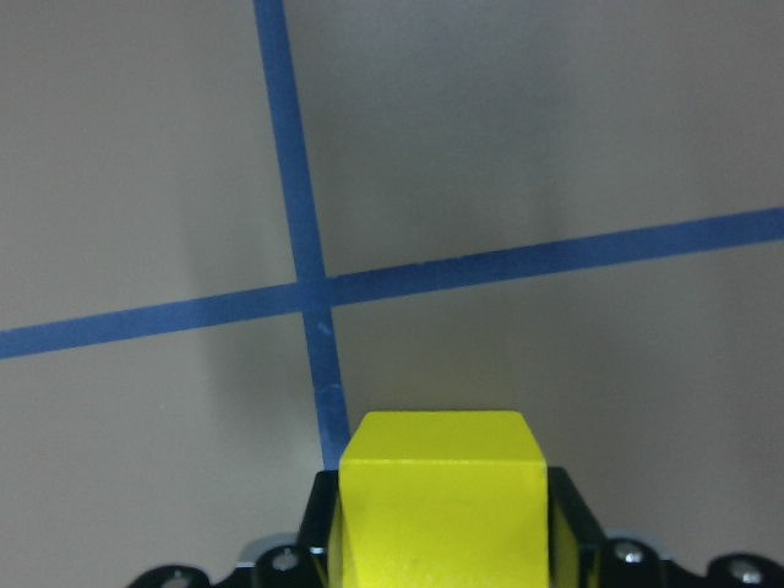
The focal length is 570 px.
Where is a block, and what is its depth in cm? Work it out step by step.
Pixel: (445, 489)
Opposite edges: (341, 499), (546, 499)
Size in the image = 546 - 341 = 205 px
Real size ≈ 4.8 cm
Distance = focal length × real size / size in the image = 570 × 4.8 / 205 = 13.3 cm
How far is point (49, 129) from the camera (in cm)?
19.6
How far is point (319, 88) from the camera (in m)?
0.186
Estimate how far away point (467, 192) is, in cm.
18.3
